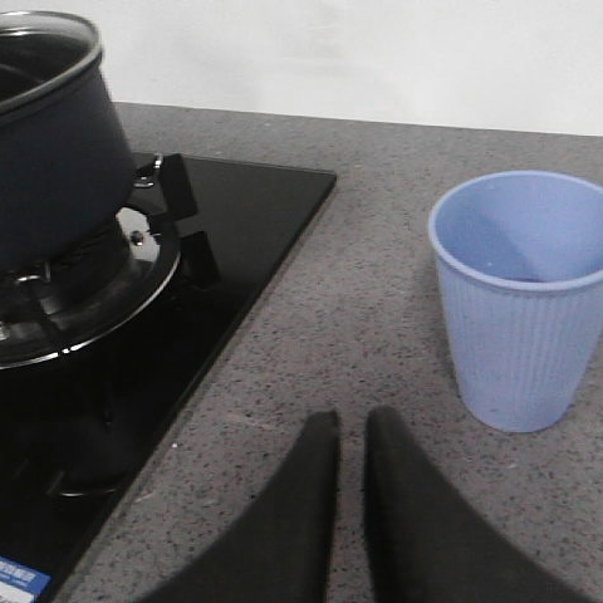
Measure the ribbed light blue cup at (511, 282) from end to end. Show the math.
Actual span ≈ 11.7 cm
Edge pixels: (462, 398), (558, 174)
Apparent span = √((558 − 462)² + (398 − 174)²) = 244 px
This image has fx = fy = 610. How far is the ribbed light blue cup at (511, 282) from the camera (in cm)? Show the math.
Distance = focal length × actual span / apparent span = 610 × 11.7 / 244 = 29.2 cm
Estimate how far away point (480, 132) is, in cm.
53.6
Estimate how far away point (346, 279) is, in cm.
40.6
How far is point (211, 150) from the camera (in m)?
0.557
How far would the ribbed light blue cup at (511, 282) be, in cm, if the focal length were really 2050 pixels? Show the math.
Distance = focal length × actual span / apparent span = 2050 × 11.7 / 244 = 98.3 cm
